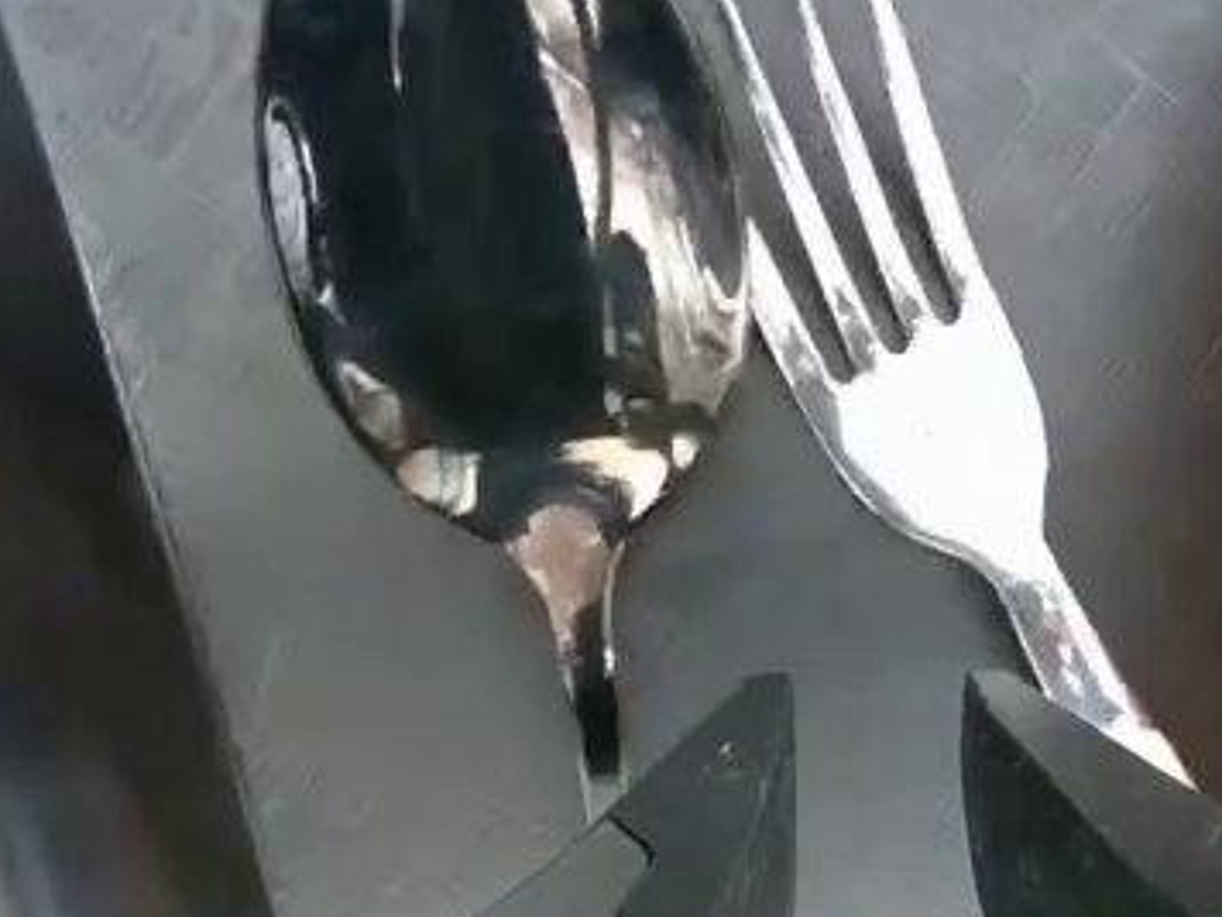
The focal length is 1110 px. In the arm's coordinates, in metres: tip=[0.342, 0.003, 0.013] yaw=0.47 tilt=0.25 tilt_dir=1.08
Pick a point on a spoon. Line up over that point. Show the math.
Spoon: pixel (478, 259)
Where the gripper would land: (831, 674)
Offset right in the image: about -0.036 m
Offset up in the image: about 0.045 m
Image right, in the arm's axes = (cos(yaw), sin(yaw)) = (cos(0.47), sin(0.47)) = (0.892, 0.453)
Image up, in the arm's axes = (-sin(yaw), cos(yaw)) = (-0.453, 0.892)
Move = offset right * image right + offset up * image up = -0.036 * (0.892, 0.453) + 0.045 * (-0.453, 0.892) = (-0.052, 0.024) m
New position = tip + move = (0.342, 0.003) + (-0.052, 0.024) = (0.290, 0.027) m
Distance to move = sqrt((-0.052)^2 + 0.024^2) = 0.057 m
Lined up already (within 0.02 m)? 0.057 >= 0.02, so no
